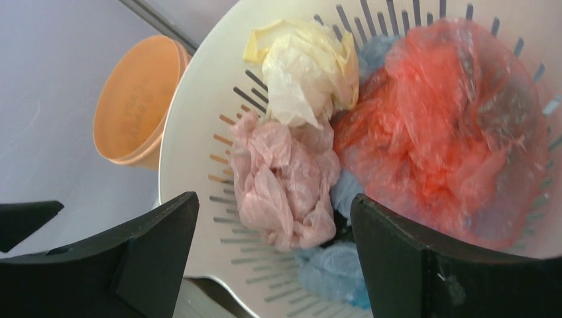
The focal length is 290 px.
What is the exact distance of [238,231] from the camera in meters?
0.347

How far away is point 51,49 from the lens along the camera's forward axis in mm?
559

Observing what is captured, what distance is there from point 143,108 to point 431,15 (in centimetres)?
55.6

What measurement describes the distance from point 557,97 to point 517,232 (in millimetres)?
93

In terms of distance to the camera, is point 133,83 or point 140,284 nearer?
point 140,284

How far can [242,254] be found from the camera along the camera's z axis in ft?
1.049

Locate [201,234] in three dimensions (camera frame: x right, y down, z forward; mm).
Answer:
(-79, 75, 297)

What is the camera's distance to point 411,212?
9.81 inches

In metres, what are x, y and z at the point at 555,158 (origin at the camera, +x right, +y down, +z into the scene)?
(0.177, -0.002, 0.180)

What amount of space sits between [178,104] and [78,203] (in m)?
0.538

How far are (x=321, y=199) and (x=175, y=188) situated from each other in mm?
156

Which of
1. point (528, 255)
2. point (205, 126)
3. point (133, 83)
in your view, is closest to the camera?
point (528, 255)

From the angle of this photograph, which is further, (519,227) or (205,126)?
(205,126)

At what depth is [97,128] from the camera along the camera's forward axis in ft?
1.757

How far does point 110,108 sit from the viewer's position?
56.3 centimetres

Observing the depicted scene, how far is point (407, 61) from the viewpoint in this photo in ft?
0.826

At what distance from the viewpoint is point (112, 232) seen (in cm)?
9.1

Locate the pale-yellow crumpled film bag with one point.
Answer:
(301, 69)
